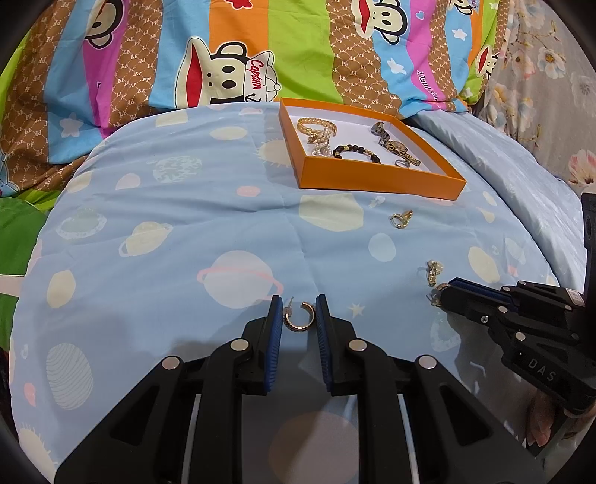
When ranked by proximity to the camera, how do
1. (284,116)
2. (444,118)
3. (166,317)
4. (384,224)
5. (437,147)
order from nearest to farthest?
(166,317) → (384,224) → (284,116) → (437,147) → (444,118)

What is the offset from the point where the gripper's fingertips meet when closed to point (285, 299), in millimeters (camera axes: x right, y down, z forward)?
(-7, -1, 2)

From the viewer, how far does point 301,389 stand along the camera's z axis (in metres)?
0.099

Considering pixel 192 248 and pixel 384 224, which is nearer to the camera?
pixel 192 248

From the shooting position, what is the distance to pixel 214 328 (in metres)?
0.114

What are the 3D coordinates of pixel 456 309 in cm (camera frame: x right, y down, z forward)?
(10.9, 4.7, 12.6)

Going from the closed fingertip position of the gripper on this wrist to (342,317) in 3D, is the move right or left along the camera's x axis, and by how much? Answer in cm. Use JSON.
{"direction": "right", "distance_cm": 2.7}

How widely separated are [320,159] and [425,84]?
2.096 feet

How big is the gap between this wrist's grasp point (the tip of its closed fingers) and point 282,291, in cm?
1.1

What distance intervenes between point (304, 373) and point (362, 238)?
0.108m

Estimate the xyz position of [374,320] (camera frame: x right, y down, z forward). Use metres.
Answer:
(0.047, 0.048, 0.130)

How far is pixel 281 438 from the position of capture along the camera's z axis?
8.1 centimetres

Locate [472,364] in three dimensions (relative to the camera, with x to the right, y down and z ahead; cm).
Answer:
(12.5, 8.8, 11.0)

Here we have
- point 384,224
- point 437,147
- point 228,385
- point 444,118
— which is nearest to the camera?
point 228,385

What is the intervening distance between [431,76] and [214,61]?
65.3cm

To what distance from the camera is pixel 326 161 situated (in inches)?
7.11

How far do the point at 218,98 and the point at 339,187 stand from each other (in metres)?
0.336

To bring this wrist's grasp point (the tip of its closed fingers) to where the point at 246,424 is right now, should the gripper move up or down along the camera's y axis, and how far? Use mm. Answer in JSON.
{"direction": "down", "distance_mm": 54}

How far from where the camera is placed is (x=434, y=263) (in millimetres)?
164

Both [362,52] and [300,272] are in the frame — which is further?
[362,52]

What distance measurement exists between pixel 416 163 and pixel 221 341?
317 millimetres

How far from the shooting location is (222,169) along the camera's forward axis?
20.4 centimetres

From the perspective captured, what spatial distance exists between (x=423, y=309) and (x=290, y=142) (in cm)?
20.5

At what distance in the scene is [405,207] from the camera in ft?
0.668

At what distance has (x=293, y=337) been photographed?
118mm

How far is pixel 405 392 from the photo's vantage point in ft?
0.199

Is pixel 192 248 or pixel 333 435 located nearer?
pixel 333 435
